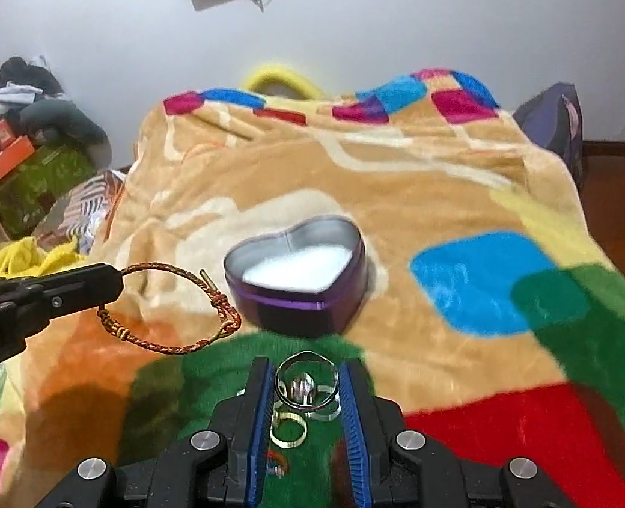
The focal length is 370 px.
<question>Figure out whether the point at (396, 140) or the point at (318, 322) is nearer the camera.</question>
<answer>Pretty sure it's the point at (318, 322).</answer>
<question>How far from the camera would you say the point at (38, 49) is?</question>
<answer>About 1.26 m.</answer>
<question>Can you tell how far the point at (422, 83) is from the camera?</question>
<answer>The camera is 0.67 m from the point at (422, 83).</answer>
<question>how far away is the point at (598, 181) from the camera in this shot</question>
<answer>Looks like 1.20 m.</answer>
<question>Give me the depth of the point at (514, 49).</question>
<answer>The camera is 1.14 m from the point at (514, 49).</answer>
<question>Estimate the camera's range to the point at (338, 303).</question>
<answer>Roughly 0.21 m.</answer>
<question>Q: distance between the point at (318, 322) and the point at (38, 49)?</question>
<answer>Roughly 2.03 m.</answer>
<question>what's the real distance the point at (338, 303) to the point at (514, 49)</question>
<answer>I get 1.47 m.</answer>
